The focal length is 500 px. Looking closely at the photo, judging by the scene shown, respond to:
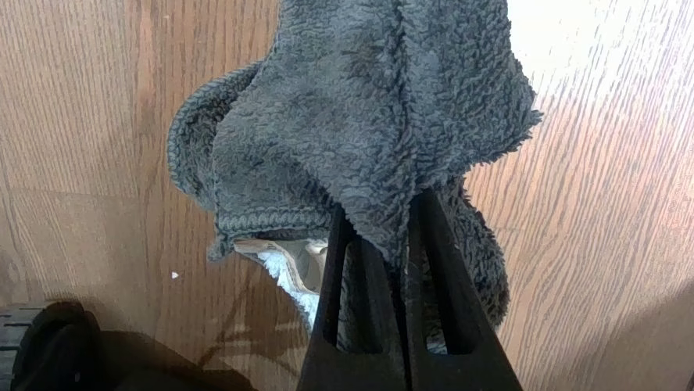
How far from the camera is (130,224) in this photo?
501 millimetres

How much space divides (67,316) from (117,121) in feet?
0.700

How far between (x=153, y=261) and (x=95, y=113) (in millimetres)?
155

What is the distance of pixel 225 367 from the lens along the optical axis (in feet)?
1.841

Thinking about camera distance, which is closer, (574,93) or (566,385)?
(574,93)

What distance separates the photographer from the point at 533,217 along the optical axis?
47.5 centimetres

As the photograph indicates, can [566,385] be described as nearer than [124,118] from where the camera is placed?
No

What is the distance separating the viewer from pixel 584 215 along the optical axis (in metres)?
0.473

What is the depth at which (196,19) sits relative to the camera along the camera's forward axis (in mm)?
426

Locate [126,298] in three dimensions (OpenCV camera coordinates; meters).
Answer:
(-0.235, 0.110, 0.534)

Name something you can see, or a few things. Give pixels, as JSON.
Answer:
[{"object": "cloth", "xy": [359, 111]}]

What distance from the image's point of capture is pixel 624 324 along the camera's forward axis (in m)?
0.516

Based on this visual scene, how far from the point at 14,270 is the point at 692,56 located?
672mm

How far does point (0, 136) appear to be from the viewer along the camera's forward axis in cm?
47.2

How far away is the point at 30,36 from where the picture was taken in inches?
17.22

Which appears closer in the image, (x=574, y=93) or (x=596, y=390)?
(x=574, y=93)

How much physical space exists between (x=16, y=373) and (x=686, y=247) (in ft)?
2.037

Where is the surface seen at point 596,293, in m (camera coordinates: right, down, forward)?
(0.249, 0.099, 0.504)
